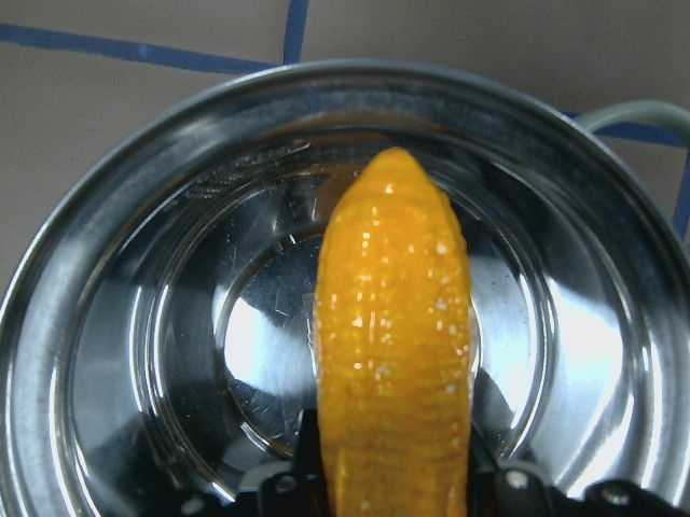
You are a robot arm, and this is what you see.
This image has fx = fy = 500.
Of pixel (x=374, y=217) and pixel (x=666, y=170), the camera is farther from pixel (x=666, y=170).
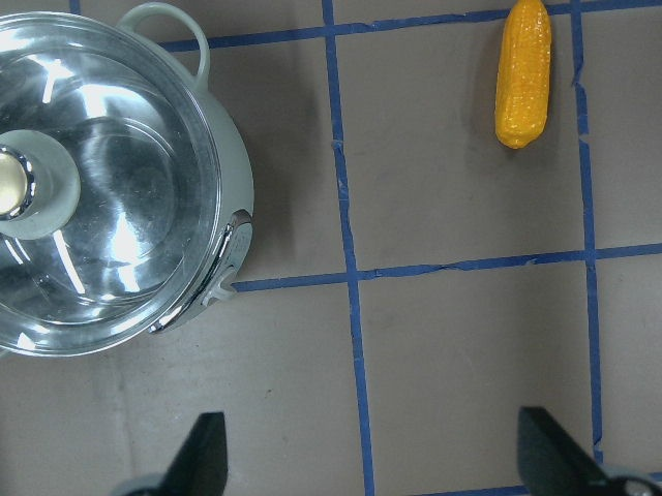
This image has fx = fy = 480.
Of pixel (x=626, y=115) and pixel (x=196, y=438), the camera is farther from pixel (x=626, y=115).
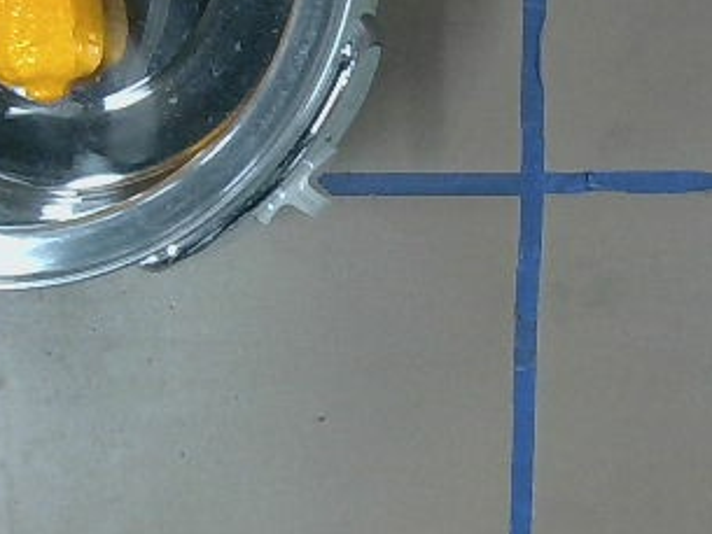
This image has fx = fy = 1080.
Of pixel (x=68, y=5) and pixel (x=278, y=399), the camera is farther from pixel (x=278, y=399).
